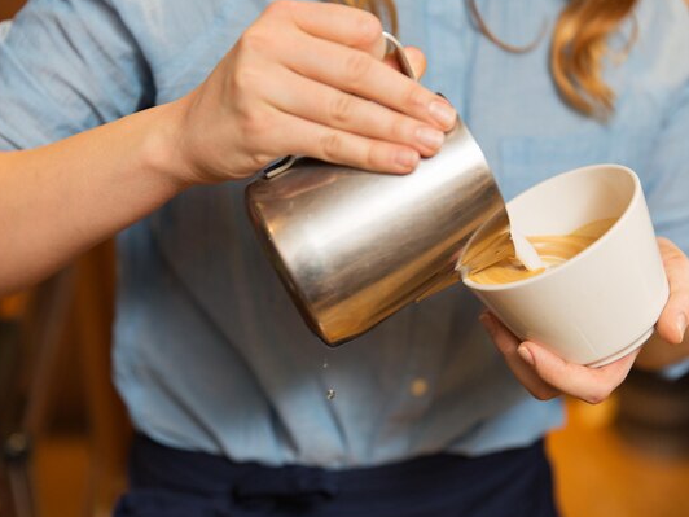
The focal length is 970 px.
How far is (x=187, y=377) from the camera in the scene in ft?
2.89

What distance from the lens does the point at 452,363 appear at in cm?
89

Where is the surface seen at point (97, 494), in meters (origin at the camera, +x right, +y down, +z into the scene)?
(-0.48, 0.46, 1.88)

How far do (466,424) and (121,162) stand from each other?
1.42 feet

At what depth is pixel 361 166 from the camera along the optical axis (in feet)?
1.92

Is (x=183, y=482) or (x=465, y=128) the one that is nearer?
(x=465, y=128)

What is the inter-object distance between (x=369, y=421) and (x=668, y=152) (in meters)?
0.37

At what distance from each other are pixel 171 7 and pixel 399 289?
28cm

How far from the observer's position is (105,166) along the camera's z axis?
25.1 inches

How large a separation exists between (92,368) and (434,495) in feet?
3.41

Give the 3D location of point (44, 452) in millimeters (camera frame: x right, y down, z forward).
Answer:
(-534, 346, 1729)

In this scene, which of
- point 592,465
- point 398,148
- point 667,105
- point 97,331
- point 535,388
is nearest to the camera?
point 398,148

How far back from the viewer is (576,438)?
222 centimetres

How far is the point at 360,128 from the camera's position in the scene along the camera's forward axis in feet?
1.87

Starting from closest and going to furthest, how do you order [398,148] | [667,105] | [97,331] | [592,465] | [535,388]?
[398,148], [535,388], [667,105], [97,331], [592,465]

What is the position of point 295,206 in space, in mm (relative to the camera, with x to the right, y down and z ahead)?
(-30, -32, 595)

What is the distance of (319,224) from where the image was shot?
23.4 inches

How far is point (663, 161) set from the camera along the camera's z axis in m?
0.88

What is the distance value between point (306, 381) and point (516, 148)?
271mm

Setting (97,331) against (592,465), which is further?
(592,465)

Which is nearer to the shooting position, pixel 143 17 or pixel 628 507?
pixel 143 17

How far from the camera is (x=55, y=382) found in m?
1.78

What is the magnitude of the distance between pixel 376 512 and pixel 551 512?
198 millimetres
